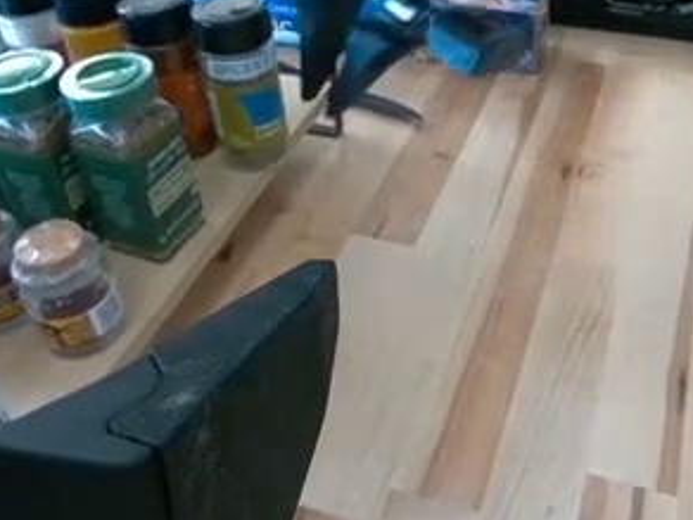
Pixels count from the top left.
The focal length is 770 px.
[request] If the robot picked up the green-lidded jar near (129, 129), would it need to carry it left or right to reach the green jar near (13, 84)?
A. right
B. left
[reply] B. left
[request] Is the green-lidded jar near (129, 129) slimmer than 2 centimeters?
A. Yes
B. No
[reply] B. No
